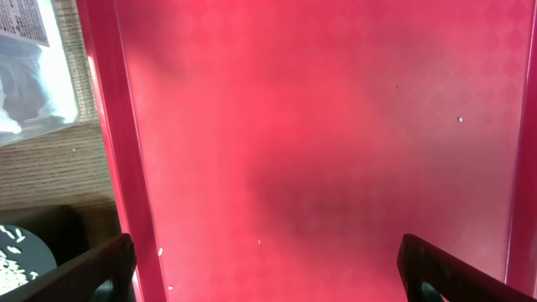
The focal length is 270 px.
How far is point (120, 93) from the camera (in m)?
0.169
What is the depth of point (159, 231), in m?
0.193
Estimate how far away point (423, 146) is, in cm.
19.7
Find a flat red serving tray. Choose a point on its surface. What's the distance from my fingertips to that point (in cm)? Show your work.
Where the fingertips would meet: pixel (265, 248), depth ≈ 9.5 cm
Flat red serving tray: pixel (319, 126), depth ≈ 18.8 cm
Ahead = object depth − fingertip depth = 18.8 − 9.5 = 9.3 cm
Right of the fingertips ≈ 3.6 cm
Down from the fingertips ≈ -5.1 cm
Straight-line distance = √(ahead² + right² + down²) = √(9.3² + 3.6² + (-5.1)²) = 11.2 cm
